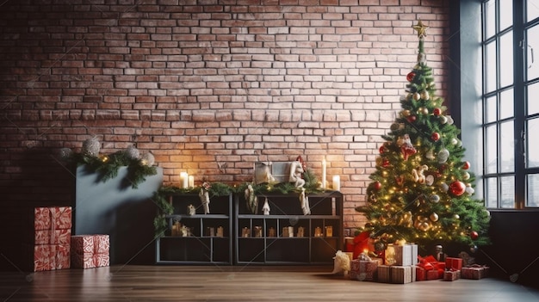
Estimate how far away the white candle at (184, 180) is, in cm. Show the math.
Edge pixels: (184, 171), (184, 188)
True size ≈ 18.4 cm
Apparent size = 188 - 171 = 17 px
Focal length ≈ 570 px
Distance = focal length * true size / apparent size = 570 * 18.4 / 17 = 616.9 cm
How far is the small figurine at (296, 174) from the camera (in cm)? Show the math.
Edge pixels: (295, 160), (297, 188)
True size ≈ 30.5 cm
Apparent size = sqrt((297 - 295)^2 + (188 - 160)^2) = 28 px
Distance = focal length * true size / apparent size = 570 * 30.5 / 28 = 620.9 cm
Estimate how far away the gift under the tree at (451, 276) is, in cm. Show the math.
Edge pixels: (443, 275), (460, 275)
True size ≈ 15.0 cm
Apparent size = 460 - 443 = 17 px
Distance = focal length * true size / apparent size = 570 * 15.0 / 17 = 502.9 cm
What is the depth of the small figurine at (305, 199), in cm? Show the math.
Edge pixels: (302, 187), (306, 215)
True size ≈ 30.0 cm
Apparent size = sqrt((306 - 302)^2 + (215 - 187)^2) = 28 px
Distance = focal length * true size / apparent size = 570 * 30.0 / 28 = 610.7 cm
